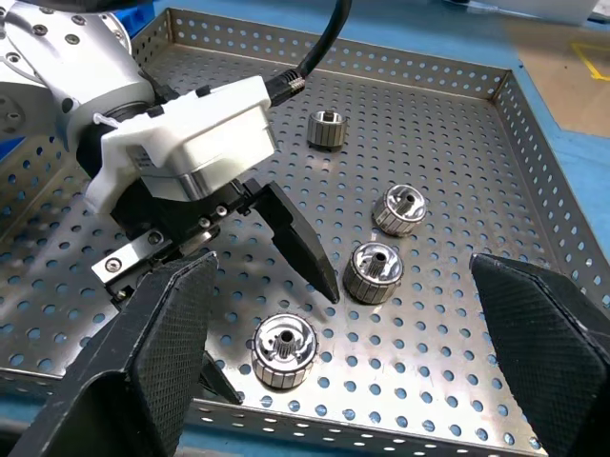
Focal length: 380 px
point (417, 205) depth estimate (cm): 27.2
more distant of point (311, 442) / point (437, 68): point (437, 68)
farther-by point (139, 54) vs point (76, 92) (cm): 22.2
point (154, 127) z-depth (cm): 11.1
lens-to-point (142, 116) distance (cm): 12.2
